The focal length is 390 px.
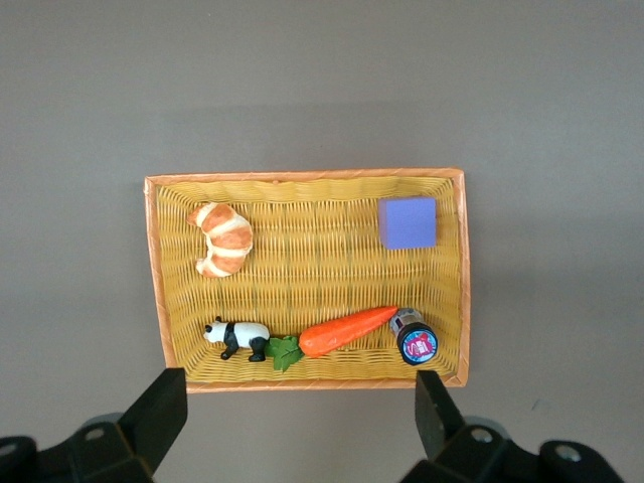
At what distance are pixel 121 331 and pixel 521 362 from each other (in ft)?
1.942

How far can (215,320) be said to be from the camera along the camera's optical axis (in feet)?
1.815

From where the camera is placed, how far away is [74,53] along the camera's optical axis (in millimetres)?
518

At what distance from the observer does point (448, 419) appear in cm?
11.5

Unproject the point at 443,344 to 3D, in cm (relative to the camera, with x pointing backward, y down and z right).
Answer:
(-53.2, 13.5, 16.1)

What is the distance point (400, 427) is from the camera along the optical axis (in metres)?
0.587

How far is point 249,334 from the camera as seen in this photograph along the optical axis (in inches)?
20.96

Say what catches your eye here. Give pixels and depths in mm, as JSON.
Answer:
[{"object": "tray", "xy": [307, 180], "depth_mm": 484}, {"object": "croissant", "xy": [223, 238], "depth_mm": 494}]

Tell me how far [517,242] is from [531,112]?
0.180m

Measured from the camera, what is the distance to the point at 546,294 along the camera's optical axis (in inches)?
22.18

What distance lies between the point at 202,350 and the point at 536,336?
486 millimetres

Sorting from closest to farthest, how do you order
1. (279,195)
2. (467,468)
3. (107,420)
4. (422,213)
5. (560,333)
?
(467,468) → (107,420) → (422,213) → (279,195) → (560,333)

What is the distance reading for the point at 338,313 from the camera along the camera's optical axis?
559mm

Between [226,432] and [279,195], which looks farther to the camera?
[226,432]

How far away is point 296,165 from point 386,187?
12.8 cm

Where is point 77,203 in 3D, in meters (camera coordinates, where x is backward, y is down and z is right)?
(-0.542, -0.059, -0.346)

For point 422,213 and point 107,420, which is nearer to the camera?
point 107,420

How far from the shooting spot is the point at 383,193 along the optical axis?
52.5 centimetres
